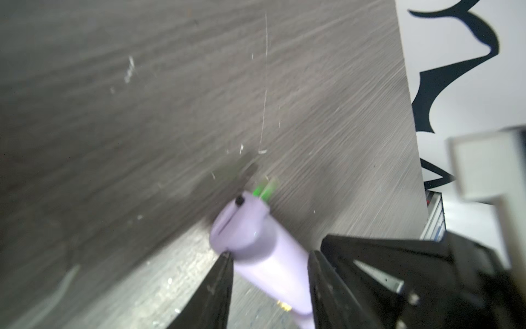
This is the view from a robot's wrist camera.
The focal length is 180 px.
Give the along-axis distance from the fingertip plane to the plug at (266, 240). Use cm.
1.0 cm
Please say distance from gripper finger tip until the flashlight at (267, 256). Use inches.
0.2 in
